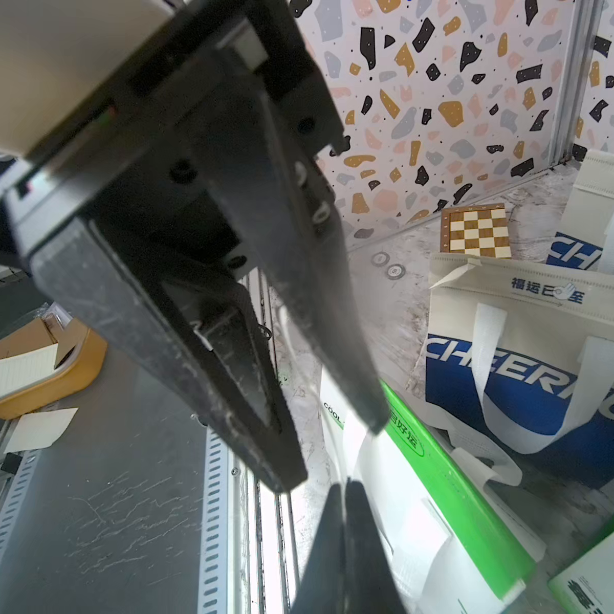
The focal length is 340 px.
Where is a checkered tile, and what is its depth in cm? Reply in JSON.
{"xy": [476, 230], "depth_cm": 65.2}
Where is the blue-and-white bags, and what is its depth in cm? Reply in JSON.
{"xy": [570, 373], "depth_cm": 29.4}
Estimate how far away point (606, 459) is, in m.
0.316
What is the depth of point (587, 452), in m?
0.326
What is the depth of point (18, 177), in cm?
8.5
